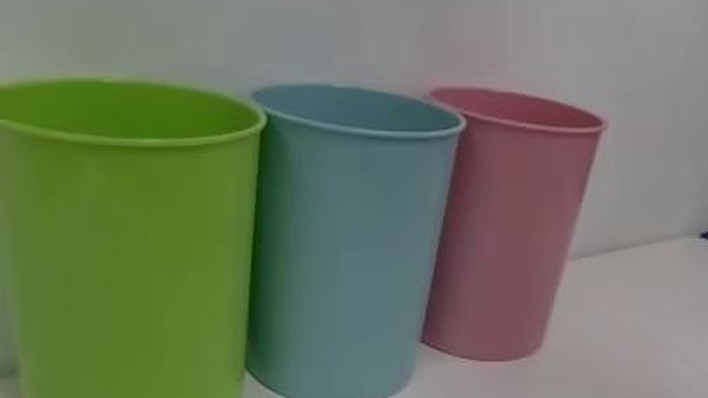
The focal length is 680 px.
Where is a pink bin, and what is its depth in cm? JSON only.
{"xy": [518, 187], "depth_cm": 57.0}
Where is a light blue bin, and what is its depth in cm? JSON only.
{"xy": [350, 213], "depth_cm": 46.9}
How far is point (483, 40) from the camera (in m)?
0.671
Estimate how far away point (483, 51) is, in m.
0.676
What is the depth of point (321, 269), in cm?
48.8
